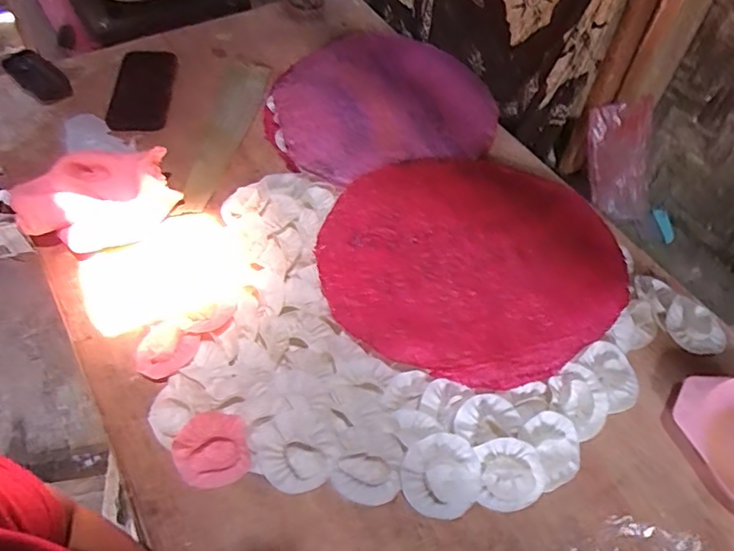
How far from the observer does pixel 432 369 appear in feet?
1.757

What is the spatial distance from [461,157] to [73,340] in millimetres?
524

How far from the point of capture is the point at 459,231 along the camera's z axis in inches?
24.54

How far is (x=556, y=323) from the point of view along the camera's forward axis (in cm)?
55.7

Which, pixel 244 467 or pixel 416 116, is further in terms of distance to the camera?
pixel 416 116

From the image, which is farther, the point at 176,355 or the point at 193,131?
the point at 193,131

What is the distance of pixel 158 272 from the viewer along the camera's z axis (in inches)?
25.16

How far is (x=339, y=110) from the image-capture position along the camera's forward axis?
727 millimetres

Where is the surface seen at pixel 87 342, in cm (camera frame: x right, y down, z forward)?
(-29.7, 7.1, 56.8)

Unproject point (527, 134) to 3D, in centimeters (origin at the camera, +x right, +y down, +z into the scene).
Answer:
(23.3, -20.5, 77.8)

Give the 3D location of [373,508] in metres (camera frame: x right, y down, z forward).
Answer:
(0.006, 0.212, 0.487)

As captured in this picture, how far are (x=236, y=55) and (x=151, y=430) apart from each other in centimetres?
60.1

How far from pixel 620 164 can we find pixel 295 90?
1.577 ft

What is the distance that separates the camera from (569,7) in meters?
0.665

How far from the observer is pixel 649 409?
55.3 cm

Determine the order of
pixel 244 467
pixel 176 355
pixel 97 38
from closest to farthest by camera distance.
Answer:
pixel 244 467
pixel 176 355
pixel 97 38

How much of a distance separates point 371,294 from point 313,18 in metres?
0.577

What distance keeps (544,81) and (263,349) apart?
0.521 m

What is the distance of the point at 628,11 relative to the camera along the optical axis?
2.069 ft

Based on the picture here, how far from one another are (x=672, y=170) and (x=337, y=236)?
50.2 cm

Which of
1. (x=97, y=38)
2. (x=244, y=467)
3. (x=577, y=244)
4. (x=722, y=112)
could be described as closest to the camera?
(x=244, y=467)

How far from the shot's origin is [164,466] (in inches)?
19.70

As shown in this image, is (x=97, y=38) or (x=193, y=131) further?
(x=97, y=38)
